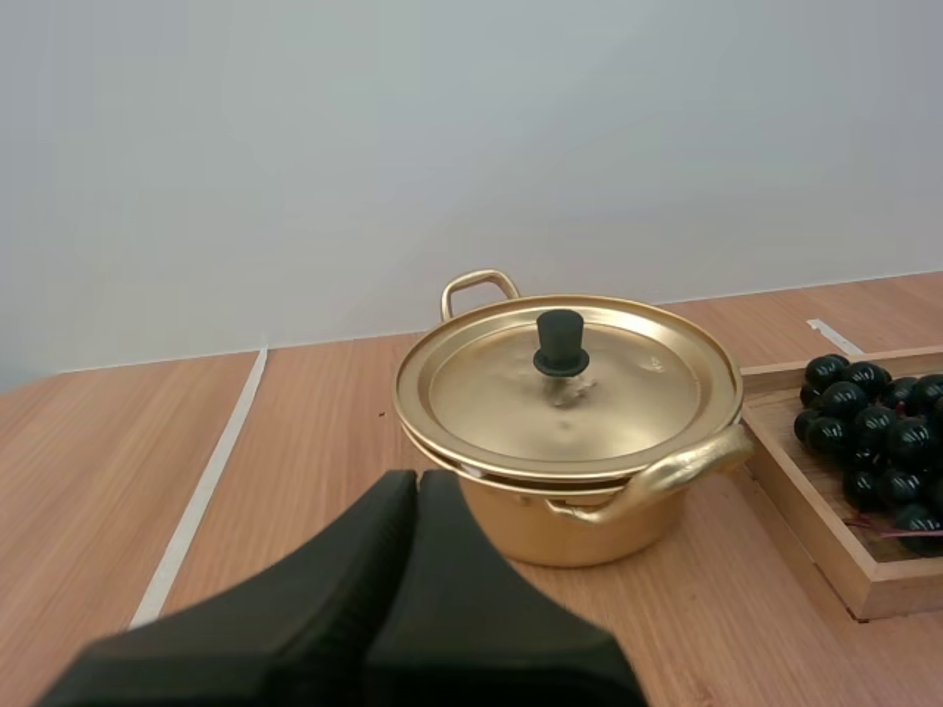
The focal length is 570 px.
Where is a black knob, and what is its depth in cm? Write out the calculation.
Pixel: (562, 357)
Edge pixels: (561, 310), (561, 376)
Size in pixels = 376 − 310 = 66 px
Actual size ≈ 3.2 cm
Depth = focal length × actual size / size in pixels = 570 × 3.2 / 66 = 27.6 cm
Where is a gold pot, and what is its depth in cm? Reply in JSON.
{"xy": [578, 445], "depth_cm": 23.8}
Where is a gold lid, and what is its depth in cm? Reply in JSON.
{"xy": [659, 386], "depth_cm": 27.1}
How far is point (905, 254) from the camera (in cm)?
49.8
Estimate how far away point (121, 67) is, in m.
0.367
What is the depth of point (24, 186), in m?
0.401
